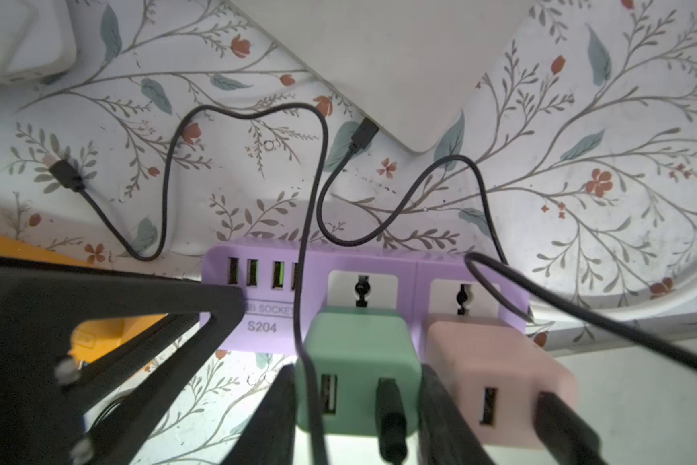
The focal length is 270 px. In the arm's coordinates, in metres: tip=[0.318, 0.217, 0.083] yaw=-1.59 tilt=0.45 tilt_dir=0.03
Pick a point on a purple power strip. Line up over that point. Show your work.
Purple power strip: at (408, 264)
Where the gripper would land: (358, 383)
Offset right in the image ≈ 0.023 m
Offset up in the image ≈ 0.034 m
Image right, in the arm's axes = (cos(yaw), sin(yaw)) = (cos(-1.59), sin(-1.59)) = (-0.019, -1.000)
Image up, in the arm's axes = (-sin(yaw), cos(yaw)) = (1.000, -0.019)
Move = offset right × image right + offset up × image up = 0.023 × (-0.019, -1.000) + 0.034 × (1.000, -0.019) = (0.034, -0.024) m
New position = tip + move = (0.318, 0.217) + (0.034, -0.024) = (0.352, 0.193) m
Length of the move = √(0.034² + (-0.024)²) = 0.042 m
Lined up already (within 0.02 m)? 0.042 ≥ 0.02, so no
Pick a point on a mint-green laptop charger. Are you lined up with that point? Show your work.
Mint-green laptop charger: at (359, 348)
Where the gripper would land: (358, 383)
Offset right in the image ≈ 0.001 m
Offset up in the image ≈ 0.013 m
Image right, in the arm's axes = (cos(yaw), sin(yaw)) = (cos(-1.59), sin(-1.59)) = (-0.019, -1.000)
Image up, in the arm's axes = (-sin(yaw), cos(yaw)) = (1.000, -0.019)
Move = offset right × image right + offset up × image up = 0.001 × (-0.019, -1.000) + 0.013 × (1.000, -0.019) = (0.013, -0.001) m
New position = tip + move = (0.318, 0.217) + (0.013, -0.001) = (0.331, 0.216) m
Length of the move = √(0.013² + (-0.001)²) = 0.013 m
Lined up (within 0.02 m)? 0.013 < 0.02, so yes
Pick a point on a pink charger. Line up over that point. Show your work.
Pink charger: at (496, 381)
Where the gripper would land: (358, 383)
Offset right in the image ≈ 0.047 m
Offset up in the image ≈ 0.003 m
Image right, in the arm's axes = (cos(yaw), sin(yaw)) = (cos(-1.59), sin(-1.59)) = (-0.019, -1.000)
Image up, in the arm's axes = (-sin(yaw), cos(yaw)) = (1.000, -0.019)
Move = offset right × image right + offset up × image up = 0.047 × (-0.019, -1.000) + 0.003 × (1.000, -0.019) = (0.002, -0.047) m
New position = tip + move = (0.318, 0.217) + (0.002, -0.047) = (0.320, 0.170) m
Length of the move = √(0.002² + (-0.047)²) = 0.047 m
Lined up already (within 0.02 m)? 0.047 ≥ 0.02, so no
